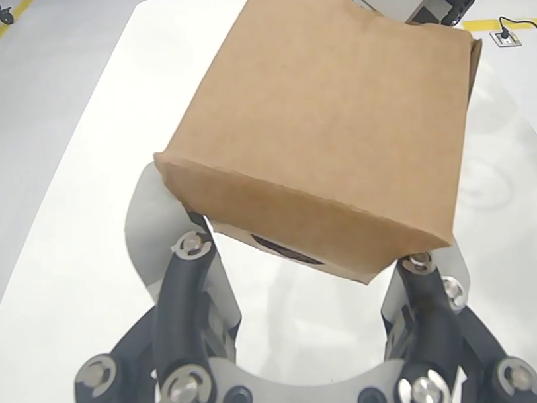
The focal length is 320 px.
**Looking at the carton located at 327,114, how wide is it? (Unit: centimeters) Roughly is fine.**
about 8 centimeters

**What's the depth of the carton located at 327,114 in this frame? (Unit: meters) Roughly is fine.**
about 0.09 meters

